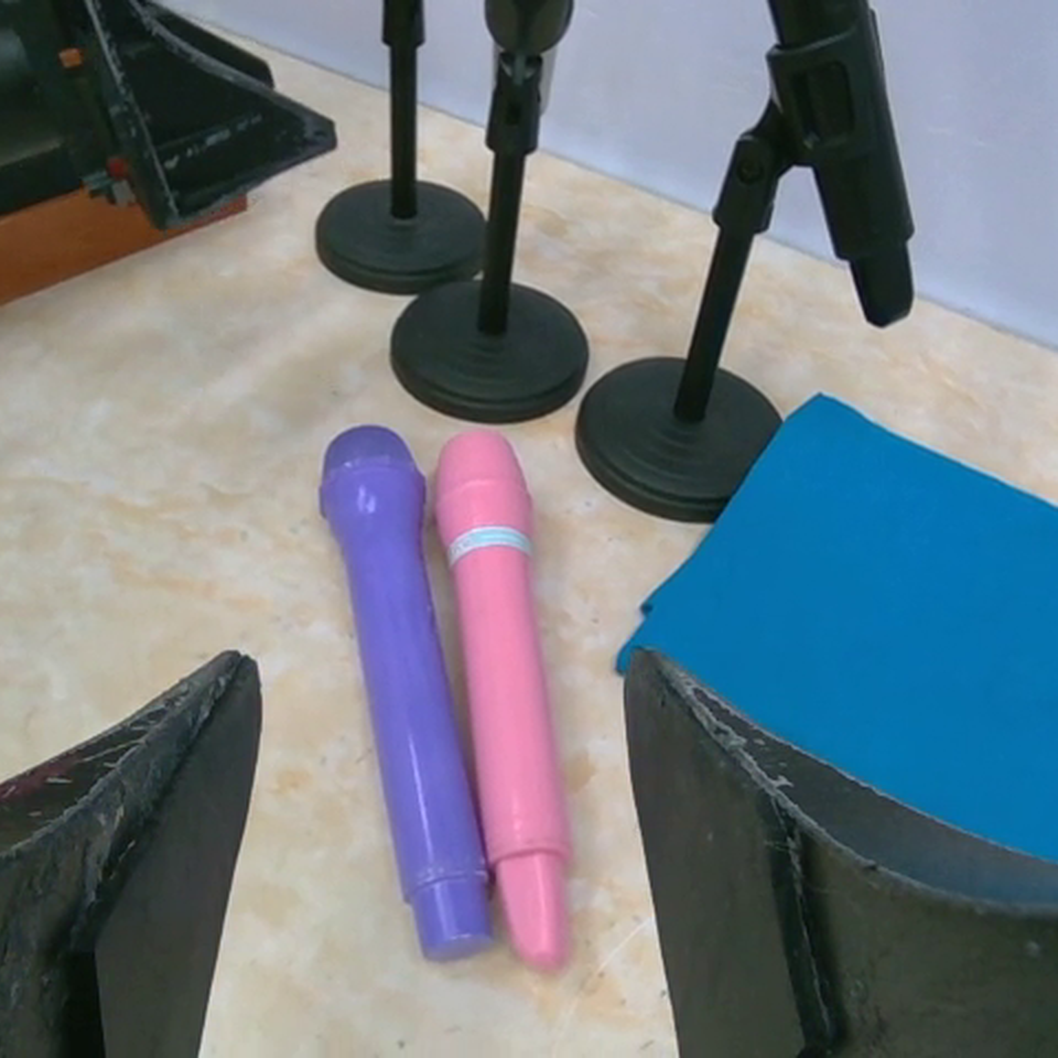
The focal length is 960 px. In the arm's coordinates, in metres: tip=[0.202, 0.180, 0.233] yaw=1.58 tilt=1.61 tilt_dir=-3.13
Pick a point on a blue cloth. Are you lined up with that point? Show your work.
Blue cloth: at (1015, 666)
Where the gripper would land if lowered vertically: (406, 1057)
Offset right in the image ≈ 0.257 m
Offset up in the image ≈ 0.150 m
Image right, in the arm's axes = (cos(yaw), sin(yaw)) = (cos(1.58), sin(1.58)) = (-0.009, 1.000)
Image up, in the arm's axes = (-sin(yaw), cos(yaw)) = (-1.000, -0.009)
Move = offset right × image right + offset up × image up = 0.257 × (-0.009, 1.000) + 0.150 × (-1.000, -0.009) = (-0.152, 0.256) m
Goal = tip + move = (0.202, 0.180) + (-0.152, 0.256) = (0.050, 0.436) m
Length of the move = √((-0.152)² + 0.256²) = 0.298 m
Lined up (within 0.02 m)? 0.298 ≥ 0.02, so no
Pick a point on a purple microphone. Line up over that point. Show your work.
Purple microphone: at (373, 497)
Where the gripper would land if lowered vertically: (406, 1057)
Offset right in the image ≈ -0.023 m
Offset up in the image ≈ 0.209 m
Image right, in the arm's axes = (cos(yaw), sin(yaw)) = (cos(1.58), sin(1.58)) = (-0.009, 1.000)
Image up, in the arm's axes = (-sin(yaw), cos(yaw)) = (-1.000, -0.009)
Move = offset right × image right + offset up × image up = -0.023 × (-0.009, 1.000) + 0.209 × (-1.000, -0.009) = (-0.209, -0.025) m
Goal = tip + move = (0.202, 0.180) + (-0.209, -0.025) = (-0.007, 0.155) m
Length of the move = √((-0.209)² + (-0.025)²) = 0.210 m
Lined up before the move (within 0.02 m)? 0.210 ≥ 0.02, so no
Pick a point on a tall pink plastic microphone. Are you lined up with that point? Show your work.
Tall pink plastic microphone: at (483, 501)
Where the gripper would land if lowered vertically: (406, 1057)
Offset right in the image ≈ 0.025 m
Offset up in the image ≈ 0.211 m
Image right, in the arm's axes = (cos(yaw), sin(yaw)) = (cos(1.58), sin(1.58)) = (-0.009, 1.000)
Image up, in the arm's axes = (-sin(yaw), cos(yaw)) = (-1.000, -0.009)
Move = offset right × image right + offset up × image up = 0.025 × (-0.009, 1.000) + 0.211 × (-1.000, -0.009) = (-0.211, 0.023) m
Goal = tip + move = (0.202, 0.180) + (-0.211, 0.023) = (-0.009, 0.203) m
Length of the move = √((-0.211)² + 0.023²) = 0.212 m
Lined up (within 0.02 m)? 0.212 ≥ 0.02, so no
